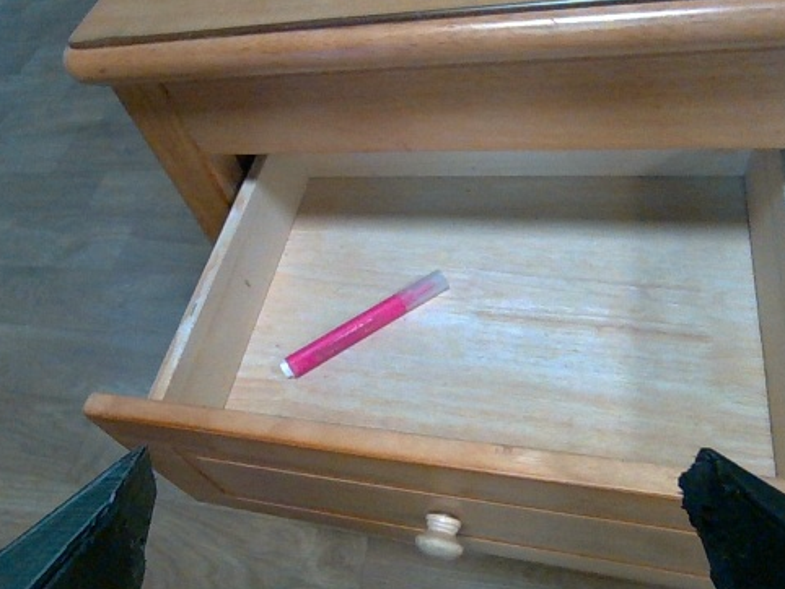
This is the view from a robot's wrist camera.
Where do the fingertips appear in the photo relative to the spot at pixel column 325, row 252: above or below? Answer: below
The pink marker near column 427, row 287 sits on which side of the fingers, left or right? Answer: right
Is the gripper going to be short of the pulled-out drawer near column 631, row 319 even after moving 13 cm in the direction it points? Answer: yes
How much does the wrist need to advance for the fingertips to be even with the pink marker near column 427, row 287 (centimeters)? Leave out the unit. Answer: 32.2
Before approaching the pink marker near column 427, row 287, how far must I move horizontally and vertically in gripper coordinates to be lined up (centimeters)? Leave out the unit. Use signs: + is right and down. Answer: [4.1, 13.5]
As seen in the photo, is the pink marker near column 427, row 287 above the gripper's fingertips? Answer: yes
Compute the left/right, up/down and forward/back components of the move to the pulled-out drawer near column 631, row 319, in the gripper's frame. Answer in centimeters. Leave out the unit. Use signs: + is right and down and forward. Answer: [16.6, 13.5, 27.8]
